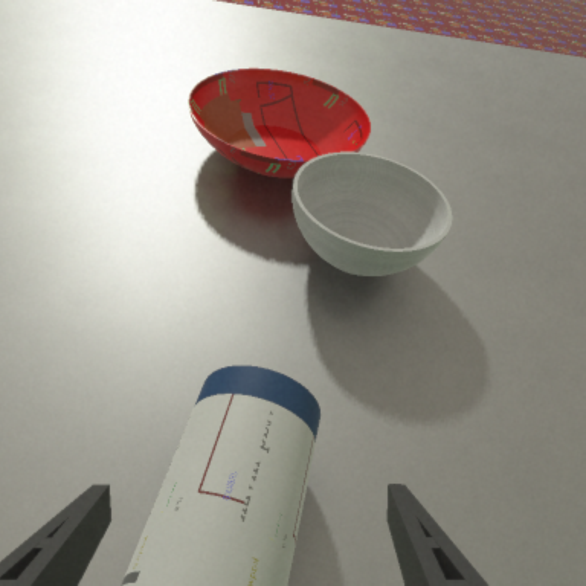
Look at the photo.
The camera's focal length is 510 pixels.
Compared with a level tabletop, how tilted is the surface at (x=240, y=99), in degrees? 44
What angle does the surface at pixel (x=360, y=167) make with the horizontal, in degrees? 79
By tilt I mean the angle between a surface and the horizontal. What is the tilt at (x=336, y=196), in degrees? 54
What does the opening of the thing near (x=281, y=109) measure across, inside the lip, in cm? 14.5
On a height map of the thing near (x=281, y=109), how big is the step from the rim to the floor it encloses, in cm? 3.6
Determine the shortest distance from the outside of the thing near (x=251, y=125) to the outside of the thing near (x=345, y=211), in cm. 0.5
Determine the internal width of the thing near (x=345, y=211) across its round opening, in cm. 10.0
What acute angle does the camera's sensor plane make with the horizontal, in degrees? 44
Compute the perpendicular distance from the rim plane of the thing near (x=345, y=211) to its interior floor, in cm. 4.5
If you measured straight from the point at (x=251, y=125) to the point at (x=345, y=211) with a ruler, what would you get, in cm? 14.0
